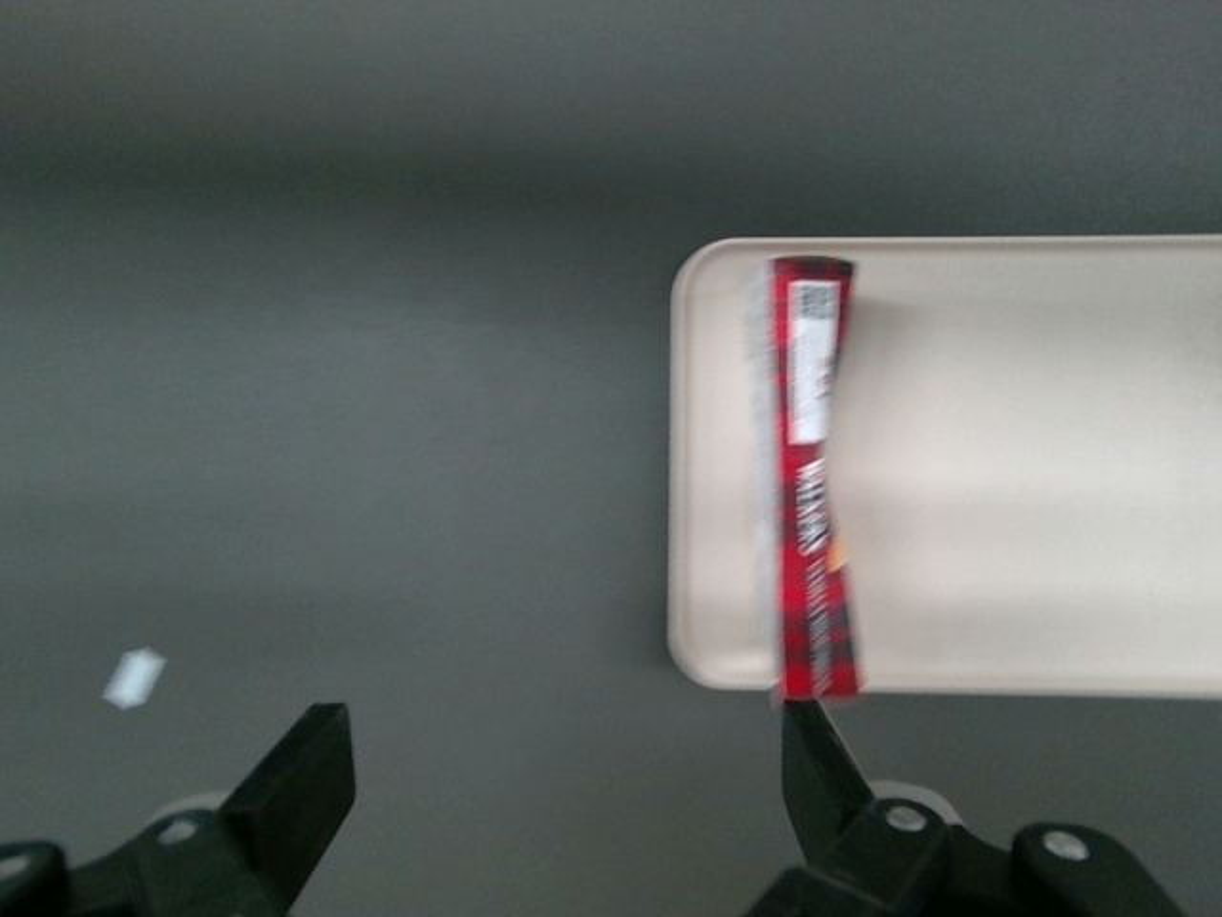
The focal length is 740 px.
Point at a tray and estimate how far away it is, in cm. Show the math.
Location: (1024, 444)
Edge pixels: (945, 239), (945, 690)
Size in the image = 690 - 239 = 451 px
Physical size ≈ 26.7 cm
Depth = focal length · physical size / size in the image = 740 · 26.7 / 451 = 43.8 cm
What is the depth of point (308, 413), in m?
0.46
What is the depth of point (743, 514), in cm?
44.4
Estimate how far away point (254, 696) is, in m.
0.48
